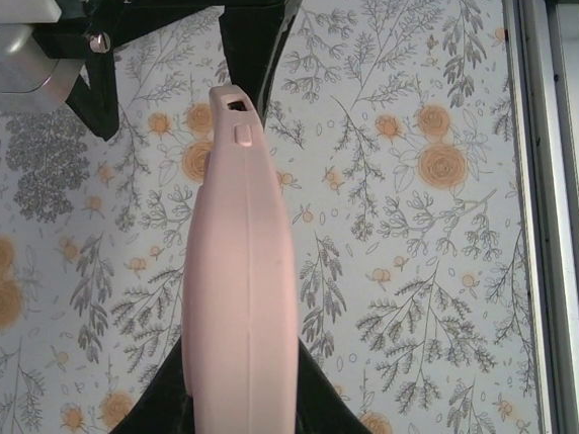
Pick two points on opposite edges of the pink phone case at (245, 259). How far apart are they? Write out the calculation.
Real size: about 1.7 cm
Endpoints: (186, 259), (294, 259)
Apparent size = 294 - 186 = 108 px
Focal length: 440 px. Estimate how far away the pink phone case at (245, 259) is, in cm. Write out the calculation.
Distance = focal length * real size / apparent size = 440 * 1.7 / 108 = 6.9 cm
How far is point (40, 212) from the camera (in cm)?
39.7
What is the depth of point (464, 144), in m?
0.37
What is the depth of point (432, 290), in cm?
34.9
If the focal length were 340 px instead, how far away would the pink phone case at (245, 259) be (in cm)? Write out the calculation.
Distance = focal length * real size / apparent size = 340 * 1.7 / 108 = 5.4 cm
